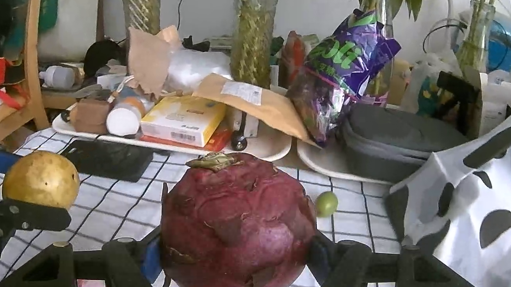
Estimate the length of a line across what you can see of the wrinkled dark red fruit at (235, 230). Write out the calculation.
Real span ≈ 6.1 cm
Edges: (161, 232), (316, 228)
Apparent span = √((316 - 161)² + (232 - 228)²) = 155 px
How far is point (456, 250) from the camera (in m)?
0.22
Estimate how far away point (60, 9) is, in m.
0.76
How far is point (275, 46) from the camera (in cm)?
76.9
